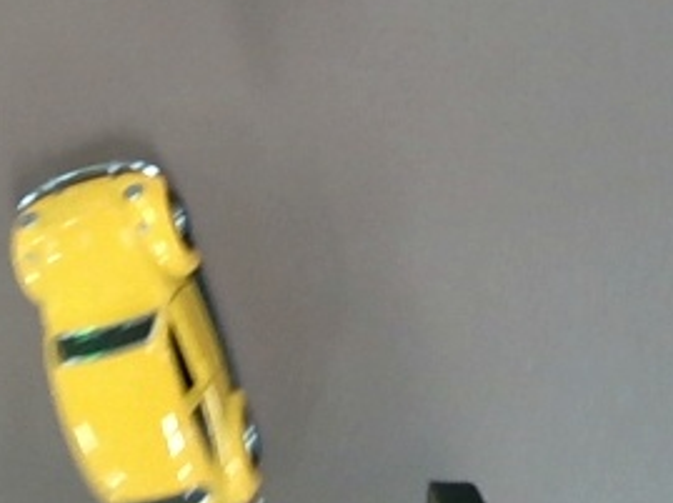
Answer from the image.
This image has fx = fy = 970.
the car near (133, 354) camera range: 0.249 metres
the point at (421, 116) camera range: 0.262 metres
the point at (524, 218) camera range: 0.270 metres
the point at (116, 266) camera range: 0.250 metres
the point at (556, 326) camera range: 0.279 metres
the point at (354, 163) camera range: 0.266 metres
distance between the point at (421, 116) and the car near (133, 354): 0.098 metres
